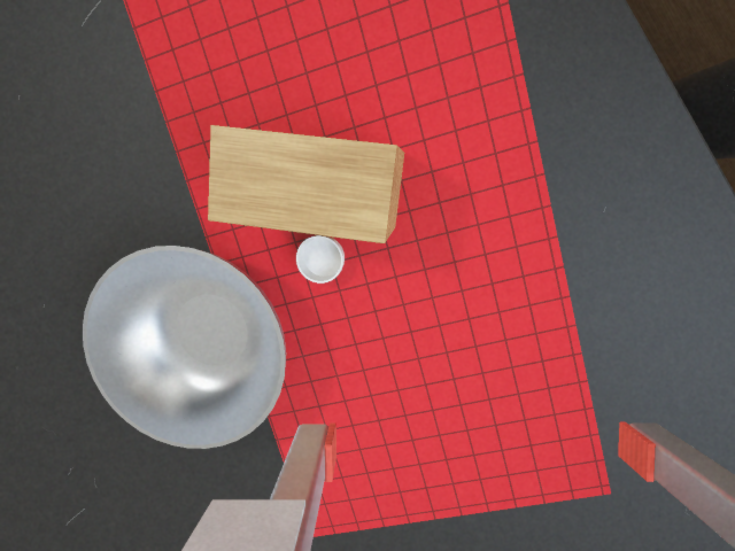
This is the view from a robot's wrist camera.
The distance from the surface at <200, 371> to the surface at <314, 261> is 0.128 m.
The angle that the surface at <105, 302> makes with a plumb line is 20 deg.
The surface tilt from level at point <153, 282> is 46 deg.
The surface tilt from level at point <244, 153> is 0 deg.
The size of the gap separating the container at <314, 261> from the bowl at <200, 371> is 0.028 m.
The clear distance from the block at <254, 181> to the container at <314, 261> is 0.010 m.
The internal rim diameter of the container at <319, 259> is 0.030 m.
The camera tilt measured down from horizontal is 76 deg.
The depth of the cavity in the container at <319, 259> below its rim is 0.011 m.
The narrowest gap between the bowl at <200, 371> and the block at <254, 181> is 0.027 m.
